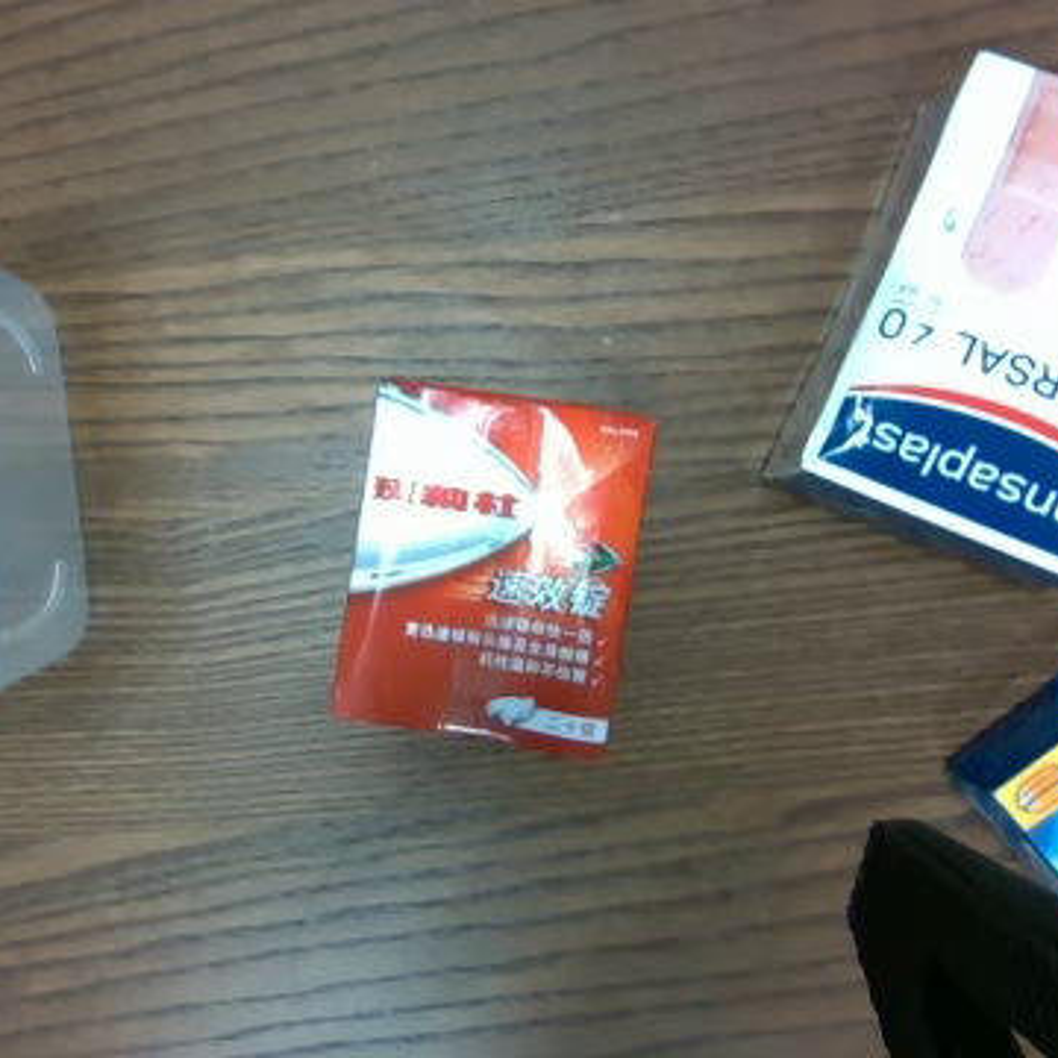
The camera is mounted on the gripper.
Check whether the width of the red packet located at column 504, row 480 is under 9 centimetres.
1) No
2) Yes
2
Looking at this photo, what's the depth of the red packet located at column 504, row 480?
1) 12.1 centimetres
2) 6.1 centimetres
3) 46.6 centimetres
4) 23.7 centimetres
4
